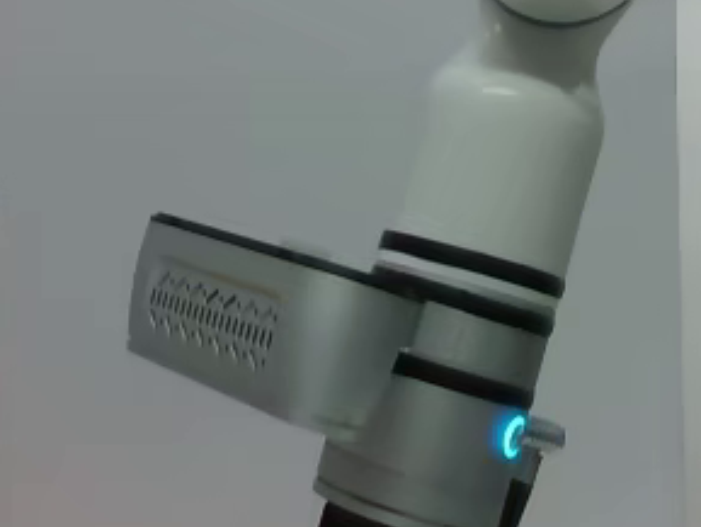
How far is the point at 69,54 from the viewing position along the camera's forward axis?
865 millimetres

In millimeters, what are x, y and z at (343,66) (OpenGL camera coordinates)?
(-4, 111, -834)

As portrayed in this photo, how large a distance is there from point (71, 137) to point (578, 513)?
0.36 m

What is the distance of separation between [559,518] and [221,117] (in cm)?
28.8

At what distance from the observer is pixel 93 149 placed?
86.2 centimetres

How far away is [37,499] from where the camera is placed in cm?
86.8

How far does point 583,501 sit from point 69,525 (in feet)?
0.96

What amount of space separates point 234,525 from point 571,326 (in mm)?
219

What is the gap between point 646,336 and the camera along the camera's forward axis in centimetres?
80.3

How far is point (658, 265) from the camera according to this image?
0.80 m

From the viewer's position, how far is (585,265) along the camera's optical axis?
2.653ft

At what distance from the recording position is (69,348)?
0.86 m

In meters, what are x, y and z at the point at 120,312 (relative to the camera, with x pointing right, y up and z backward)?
(-0.134, -0.029, -0.855)

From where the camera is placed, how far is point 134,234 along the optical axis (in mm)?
855

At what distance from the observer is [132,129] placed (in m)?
0.86

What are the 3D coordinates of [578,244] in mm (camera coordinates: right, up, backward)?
(122, 11, -808)
